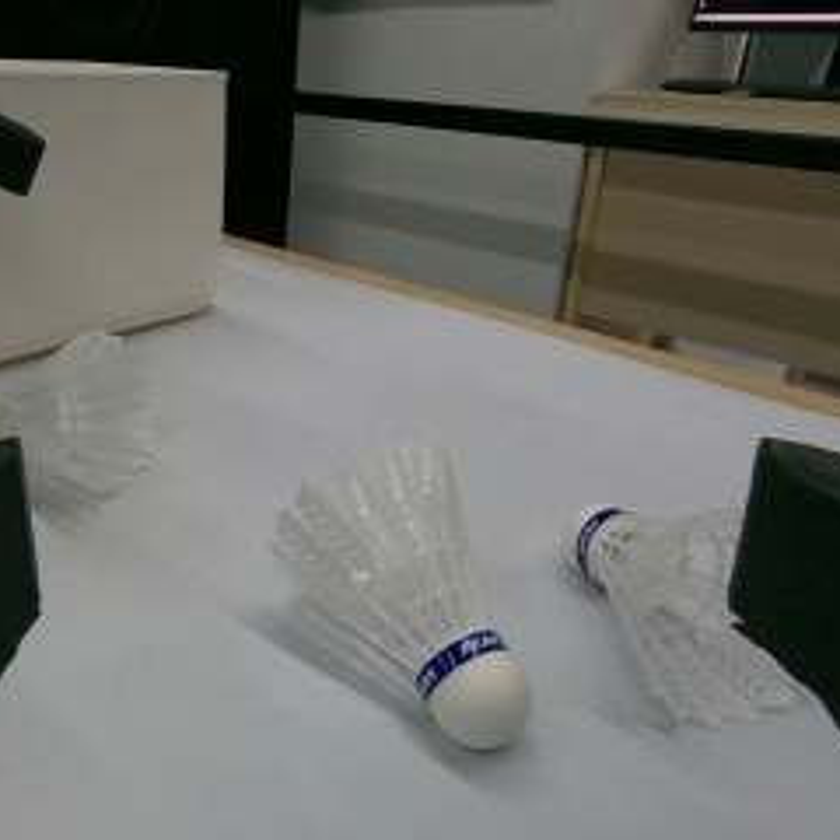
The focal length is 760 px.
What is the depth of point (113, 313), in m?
0.444
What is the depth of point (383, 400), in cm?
39.0
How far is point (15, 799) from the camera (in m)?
0.174
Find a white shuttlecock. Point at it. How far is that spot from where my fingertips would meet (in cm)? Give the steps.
Where the fingertips would meet: pixel (373, 463), depth ≈ 11.2 cm
White shuttlecock: pixel (369, 537), depth ≈ 21.1 cm
Forward = object depth - fingertip depth = 21.1 - 11.2 = 9.9 cm
Right of the fingertips ≈ 0.7 cm
Down from the fingertips ≈ 2.6 cm
Straight-line distance = √(forward² + right² + down²) = √(9.9² + 0.7² + 2.6²) = 10.3 cm
